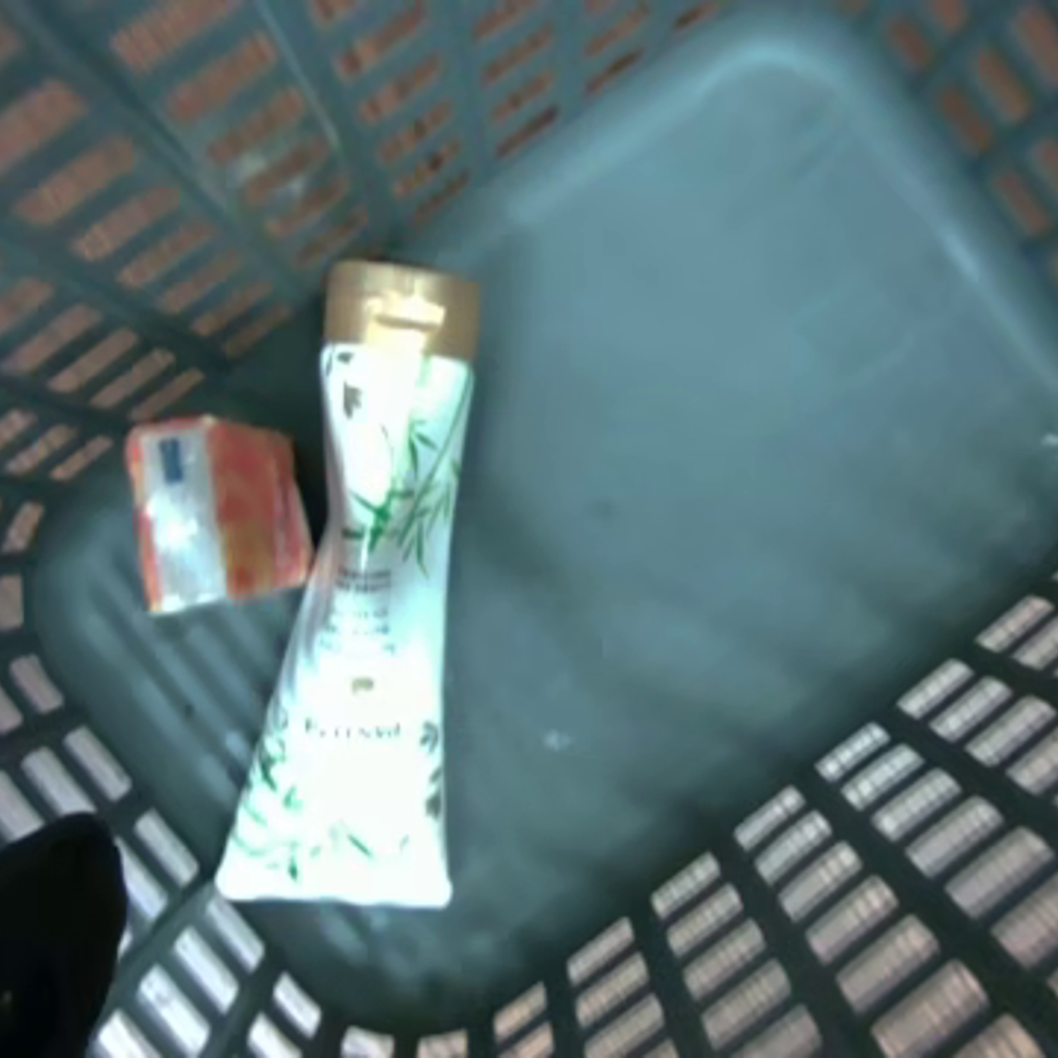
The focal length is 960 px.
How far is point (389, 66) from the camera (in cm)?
23.3
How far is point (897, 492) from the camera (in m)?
0.356
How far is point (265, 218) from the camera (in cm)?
25.6
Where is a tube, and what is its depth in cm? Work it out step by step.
Pixel: (360, 589)
Edges: (334, 899), (363, 262)
Span in the image = sqrt((363 - 334)^2 + (899 - 262)^2) = 638 px
Actual span ≈ 21.1 cm
Distance = focal length * actual span / span in the image = 960 * 21.1 / 638 = 31.7 cm
